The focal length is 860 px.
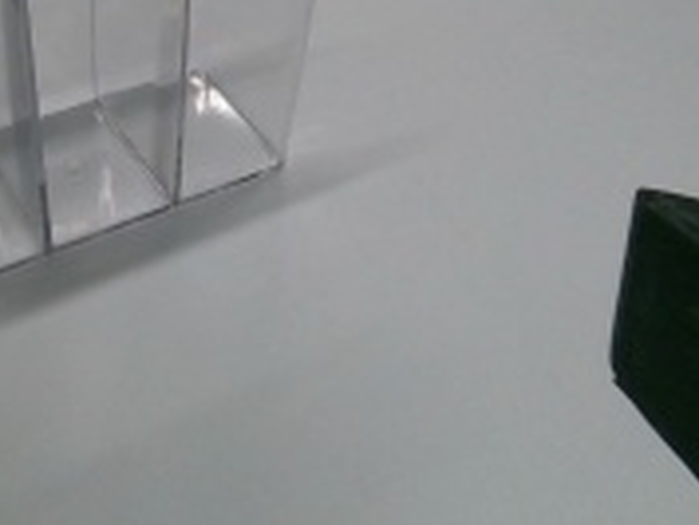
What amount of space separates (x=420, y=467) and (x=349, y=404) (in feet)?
0.073

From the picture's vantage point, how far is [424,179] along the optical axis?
0.283 meters

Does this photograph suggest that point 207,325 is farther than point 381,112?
No

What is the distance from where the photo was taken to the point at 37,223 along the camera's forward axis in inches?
8.71

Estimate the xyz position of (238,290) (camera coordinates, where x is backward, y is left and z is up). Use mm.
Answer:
(-239, 31, -8)

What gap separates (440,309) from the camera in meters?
0.248

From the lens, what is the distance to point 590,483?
22.1 centimetres

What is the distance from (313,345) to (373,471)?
0.037 m

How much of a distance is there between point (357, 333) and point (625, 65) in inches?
6.93

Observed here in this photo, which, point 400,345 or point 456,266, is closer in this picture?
point 400,345

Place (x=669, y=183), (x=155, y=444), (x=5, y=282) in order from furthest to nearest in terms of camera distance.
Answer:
(x=669, y=183) → (x=5, y=282) → (x=155, y=444)

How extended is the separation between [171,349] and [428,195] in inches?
3.92

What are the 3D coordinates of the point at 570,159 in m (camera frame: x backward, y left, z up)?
(-0.301, -0.071, 0.035)

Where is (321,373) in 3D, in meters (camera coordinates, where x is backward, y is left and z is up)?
(-0.226, 0.008, -0.028)

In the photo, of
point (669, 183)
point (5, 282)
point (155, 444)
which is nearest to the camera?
point (155, 444)

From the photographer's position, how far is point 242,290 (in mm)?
239

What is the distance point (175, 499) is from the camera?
7.72 inches

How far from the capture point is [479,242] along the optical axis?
26.8cm

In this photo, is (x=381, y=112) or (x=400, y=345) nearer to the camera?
(x=400, y=345)

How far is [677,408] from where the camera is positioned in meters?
0.099

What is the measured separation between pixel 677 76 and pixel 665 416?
273 mm

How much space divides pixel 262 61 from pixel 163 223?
5.6 cm

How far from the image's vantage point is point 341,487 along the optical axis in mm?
207
